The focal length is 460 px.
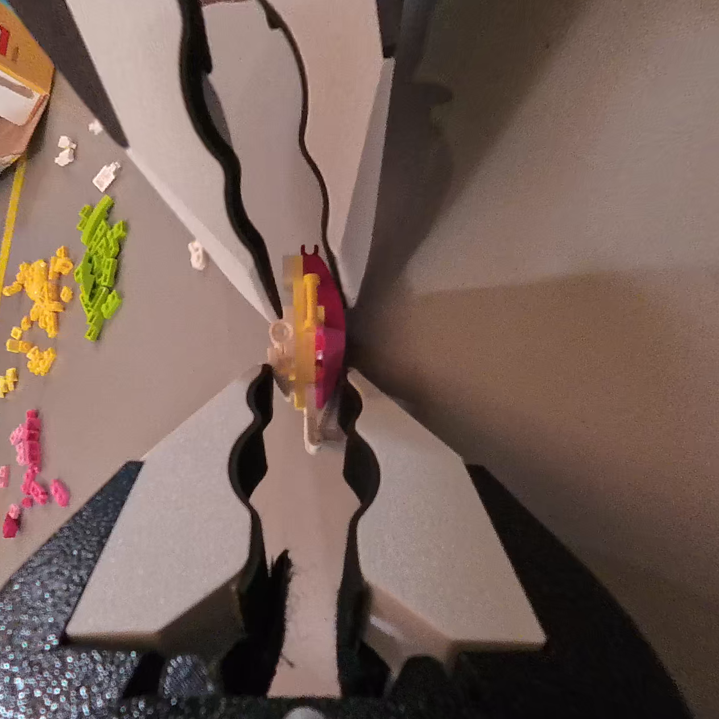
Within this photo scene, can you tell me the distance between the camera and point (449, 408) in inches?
5.33

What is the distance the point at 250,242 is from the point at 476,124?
7.6 centimetres

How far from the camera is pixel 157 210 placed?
0.821 feet

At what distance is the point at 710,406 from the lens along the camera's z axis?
105 millimetres

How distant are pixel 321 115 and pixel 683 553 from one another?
0.128 metres

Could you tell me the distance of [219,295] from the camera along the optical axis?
0.205 meters

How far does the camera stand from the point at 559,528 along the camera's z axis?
4.47 inches

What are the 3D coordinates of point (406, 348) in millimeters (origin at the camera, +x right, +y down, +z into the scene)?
(13, -2, 147)

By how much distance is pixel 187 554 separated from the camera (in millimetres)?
68

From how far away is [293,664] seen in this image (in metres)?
0.142

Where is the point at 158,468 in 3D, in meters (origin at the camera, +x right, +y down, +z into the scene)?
(-0.041, 0.022, 0.086)

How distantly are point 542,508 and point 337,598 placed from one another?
0.229ft

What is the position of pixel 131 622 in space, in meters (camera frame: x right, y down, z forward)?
(-0.032, 0.037, 0.056)

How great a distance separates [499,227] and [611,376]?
0.168 feet

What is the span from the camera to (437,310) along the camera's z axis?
0.145 metres

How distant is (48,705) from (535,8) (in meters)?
0.192

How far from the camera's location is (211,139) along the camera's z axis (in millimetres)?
124
